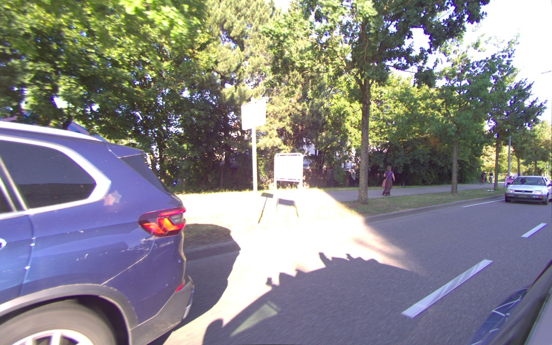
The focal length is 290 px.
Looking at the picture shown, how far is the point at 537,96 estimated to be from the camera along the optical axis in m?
23.2

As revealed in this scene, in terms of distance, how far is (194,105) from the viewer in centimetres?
1459

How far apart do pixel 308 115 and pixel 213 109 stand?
268 inches

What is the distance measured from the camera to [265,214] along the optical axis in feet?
28.1

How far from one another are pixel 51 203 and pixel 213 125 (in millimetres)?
16935

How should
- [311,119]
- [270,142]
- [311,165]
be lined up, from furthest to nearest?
[311,165] > [311,119] > [270,142]

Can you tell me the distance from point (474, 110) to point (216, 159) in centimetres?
1692

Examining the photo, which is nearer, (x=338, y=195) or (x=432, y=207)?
(x=432, y=207)

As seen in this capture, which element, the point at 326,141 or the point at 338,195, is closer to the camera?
the point at 338,195

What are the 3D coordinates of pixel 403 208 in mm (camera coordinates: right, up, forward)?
(4526, -1319, 9852)

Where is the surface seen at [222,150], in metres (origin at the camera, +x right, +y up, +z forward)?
(-3.16, 1.15, 18.07)

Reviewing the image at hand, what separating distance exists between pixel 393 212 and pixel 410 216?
555 millimetres

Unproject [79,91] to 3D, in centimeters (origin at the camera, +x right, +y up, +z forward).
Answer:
(-794, 308, 1175)

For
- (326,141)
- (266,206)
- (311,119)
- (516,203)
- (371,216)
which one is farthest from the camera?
(326,141)

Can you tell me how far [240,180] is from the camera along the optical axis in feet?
71.1

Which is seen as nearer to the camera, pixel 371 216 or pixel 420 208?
pixel 371 216

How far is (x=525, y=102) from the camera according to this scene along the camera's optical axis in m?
21.9

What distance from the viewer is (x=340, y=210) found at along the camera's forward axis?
9.40 metres

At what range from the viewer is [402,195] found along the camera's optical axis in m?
15.2

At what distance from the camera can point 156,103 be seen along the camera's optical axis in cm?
1824

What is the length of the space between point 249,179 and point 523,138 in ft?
98.3

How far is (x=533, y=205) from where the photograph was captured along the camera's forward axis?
518 inches

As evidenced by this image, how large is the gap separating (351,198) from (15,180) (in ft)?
40.9
